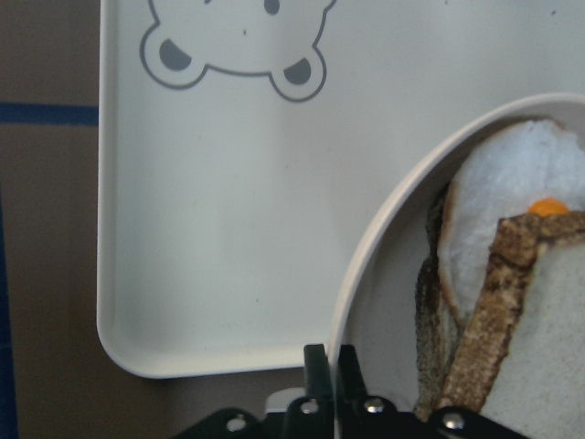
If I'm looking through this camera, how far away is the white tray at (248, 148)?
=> 244 millimeters.
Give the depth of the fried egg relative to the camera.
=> 175 millimeters.
